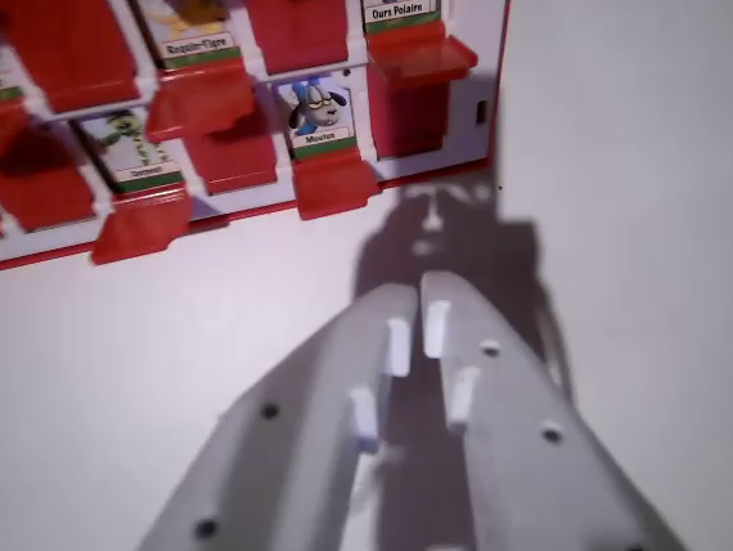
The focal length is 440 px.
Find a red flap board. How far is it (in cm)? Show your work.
Position in the image: (62, 27)
Edge pixels: (21, 58), (111, 13)
Span in pixels = sqrt((111 - 21)^2 + (58 - 13)^2) = 101 px
Actual span: about 2.8 cm
Distance = focal length * actual span / span in pixels = 440 * 2.8 / 101 = 12.2 cm
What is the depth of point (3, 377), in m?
0.168
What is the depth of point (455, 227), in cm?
18.6
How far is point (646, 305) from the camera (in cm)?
19.2
